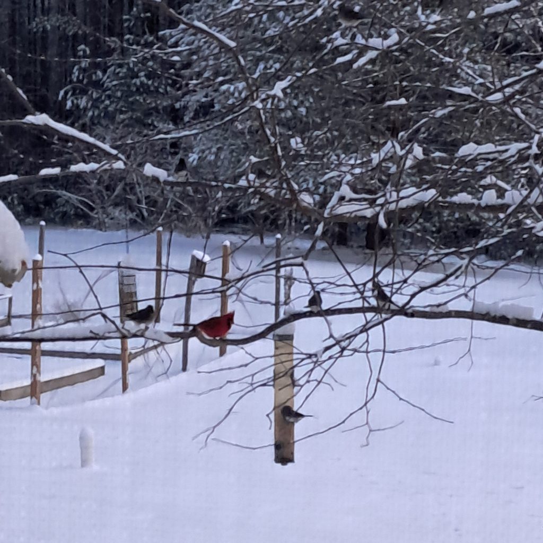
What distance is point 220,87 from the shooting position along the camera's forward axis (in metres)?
8.27

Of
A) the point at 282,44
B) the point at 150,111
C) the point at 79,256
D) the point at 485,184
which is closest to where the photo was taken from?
the point at 485,184

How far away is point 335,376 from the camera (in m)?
6.92

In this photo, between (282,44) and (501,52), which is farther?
(282,44)

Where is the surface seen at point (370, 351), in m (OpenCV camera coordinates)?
(0.28, 0.22, 2.29)

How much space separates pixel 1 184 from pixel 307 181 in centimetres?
908

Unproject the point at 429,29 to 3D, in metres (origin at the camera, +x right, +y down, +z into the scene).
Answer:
(0.56, -0.87, 2.91)

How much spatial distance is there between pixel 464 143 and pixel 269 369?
11.2ft

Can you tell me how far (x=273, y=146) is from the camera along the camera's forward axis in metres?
2.35

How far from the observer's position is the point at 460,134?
3.30 metres

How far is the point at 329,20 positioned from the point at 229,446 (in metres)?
2.99

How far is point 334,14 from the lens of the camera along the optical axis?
3.99 metres

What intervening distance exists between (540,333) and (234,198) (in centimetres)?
642

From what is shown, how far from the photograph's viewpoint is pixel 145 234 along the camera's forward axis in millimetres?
2508

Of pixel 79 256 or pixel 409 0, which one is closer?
pixel 409 0

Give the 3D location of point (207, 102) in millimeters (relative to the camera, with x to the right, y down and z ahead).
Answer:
(-934, -2468, 11883)

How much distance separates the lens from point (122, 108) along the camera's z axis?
46.6 feet

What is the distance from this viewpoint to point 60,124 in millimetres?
2322

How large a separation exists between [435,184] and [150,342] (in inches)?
198

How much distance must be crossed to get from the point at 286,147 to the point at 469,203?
4.16 ft

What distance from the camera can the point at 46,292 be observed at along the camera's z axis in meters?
10.8

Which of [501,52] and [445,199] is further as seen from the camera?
[501,52]

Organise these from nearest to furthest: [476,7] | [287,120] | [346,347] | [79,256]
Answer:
[346,347] → [476,7] → [287,120] → [79,256]
